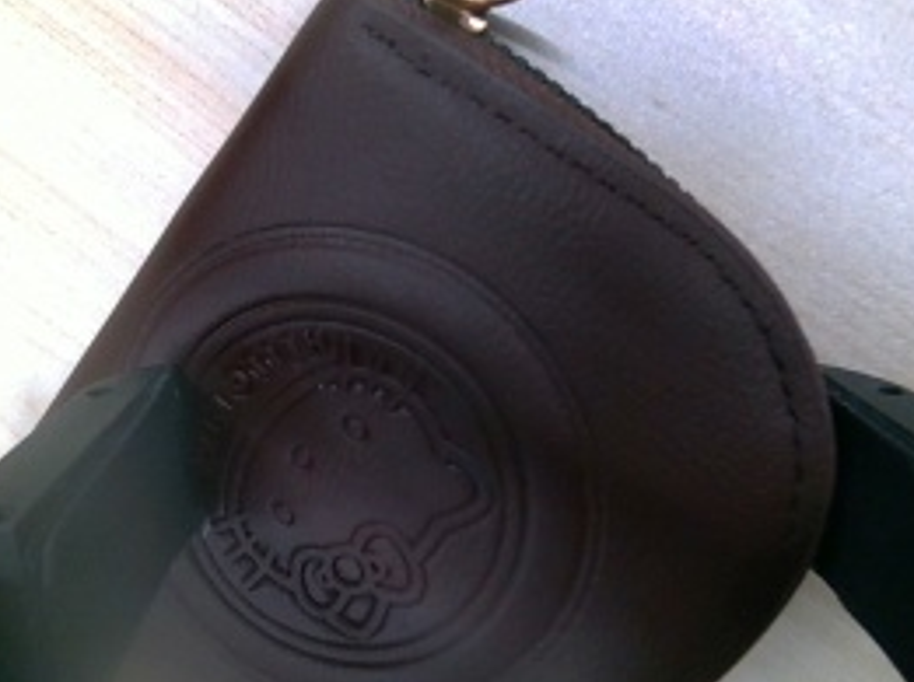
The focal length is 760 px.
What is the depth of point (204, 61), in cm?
11.7
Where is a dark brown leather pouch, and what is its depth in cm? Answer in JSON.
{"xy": [481, 337], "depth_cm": 8.4}
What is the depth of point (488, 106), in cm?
7.8
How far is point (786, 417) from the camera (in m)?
0.078
